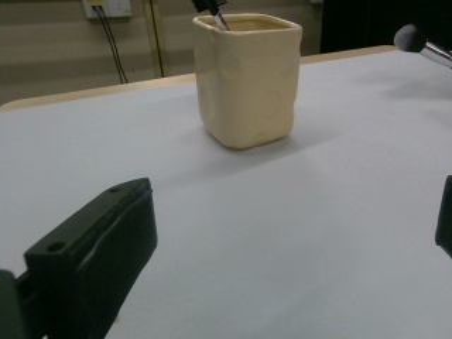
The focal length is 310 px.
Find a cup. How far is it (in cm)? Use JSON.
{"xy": [247, 55], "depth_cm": 24.4}
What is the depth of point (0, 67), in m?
1.100
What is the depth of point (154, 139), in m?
0.314
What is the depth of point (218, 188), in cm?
25.4
